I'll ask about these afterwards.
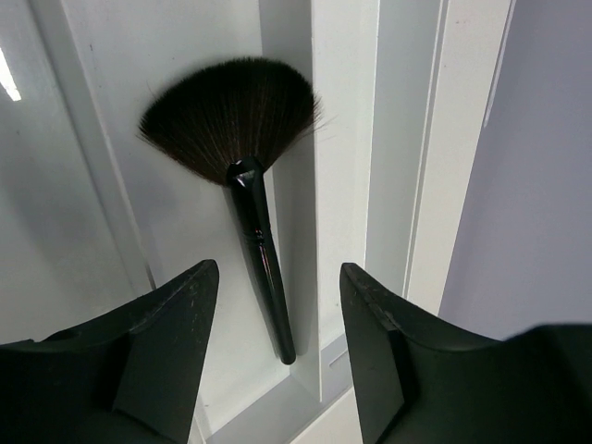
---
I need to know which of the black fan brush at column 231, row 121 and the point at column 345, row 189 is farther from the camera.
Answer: point at column 345, row 189
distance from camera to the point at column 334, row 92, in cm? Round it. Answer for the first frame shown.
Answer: 19
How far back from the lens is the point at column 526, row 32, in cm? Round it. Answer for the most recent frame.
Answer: 33
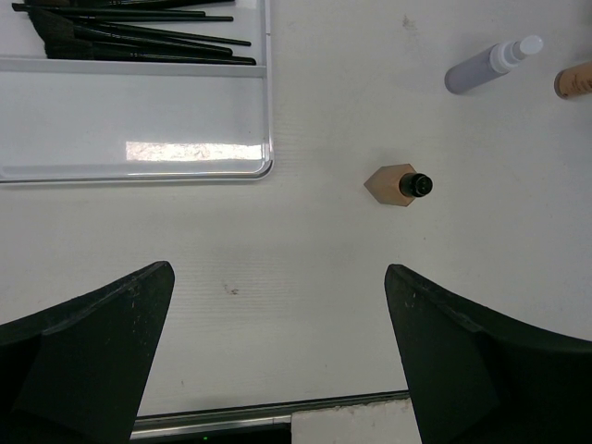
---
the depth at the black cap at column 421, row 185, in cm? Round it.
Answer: 32
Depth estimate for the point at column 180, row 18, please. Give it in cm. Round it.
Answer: 35
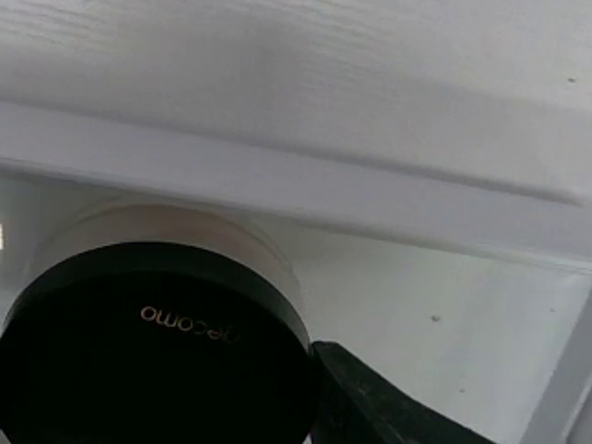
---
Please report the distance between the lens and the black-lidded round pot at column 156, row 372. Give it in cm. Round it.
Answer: 13
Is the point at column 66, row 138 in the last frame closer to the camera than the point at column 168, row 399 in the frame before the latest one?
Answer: yep
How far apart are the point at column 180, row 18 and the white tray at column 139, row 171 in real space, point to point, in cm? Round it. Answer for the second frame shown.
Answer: 15
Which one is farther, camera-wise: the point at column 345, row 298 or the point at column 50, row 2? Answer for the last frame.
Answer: point at column 345, row 298
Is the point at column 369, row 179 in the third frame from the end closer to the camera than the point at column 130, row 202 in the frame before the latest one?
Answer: yep
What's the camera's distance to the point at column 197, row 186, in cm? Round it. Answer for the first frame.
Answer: 16
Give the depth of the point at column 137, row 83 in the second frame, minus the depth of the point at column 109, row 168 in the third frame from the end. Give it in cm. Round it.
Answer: 23
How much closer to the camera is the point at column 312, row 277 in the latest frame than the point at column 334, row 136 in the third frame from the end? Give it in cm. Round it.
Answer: 3
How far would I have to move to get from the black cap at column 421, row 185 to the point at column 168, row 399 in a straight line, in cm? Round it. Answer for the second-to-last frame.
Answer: 35
